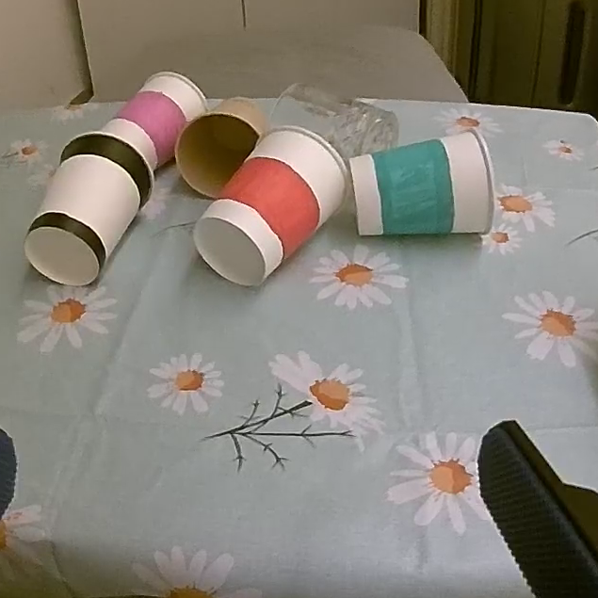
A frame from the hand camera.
Question: Check whether the width of the teal-banded cup at (440, 184) is under 80mm. Answer yes or no.
Answer: Yes.

Question: How far into the scene is the light blue daisy cloth at (251, 493), counting from the camera?
Answer: 248mm.

Question: Please determine how far apart the light blue daisy cloth at (251, 493) and the teal-banded cup at (440, 184) are.
Answer: 222mm.

